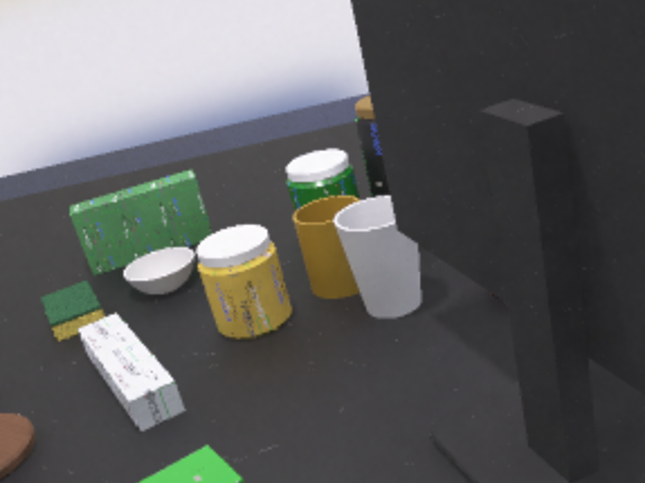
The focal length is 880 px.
Tell me which of the spot at pixel column 419, row 192 and the spot at pixel column 405, row 284 is more distant from the lens.
A) the spot at pixel column 405, row 284 B) the spot at pixel column 419, row 192
A
Give me the depth of the jar at pixel column 243, row 281.
A) 3.02 meters B) 0.51 meters C) 1.67 meters D) 0.93 meters
D
I need the actual distance from the mug at pixel column 324, row 248 to the jar at pixel column 243, row 281, not the on-screen one.
A) 0.11 meters B) 0.06 meters C) 0.20 meters
A
I want to know how far the mug at pixel column 324, row 248 is from the camera.
A) 1.67 meters B) 0.98 meters
B
Is distance camera to the spot at pixel column 421, row 223 smaller than 1 meter?
A) Yes B) No
A
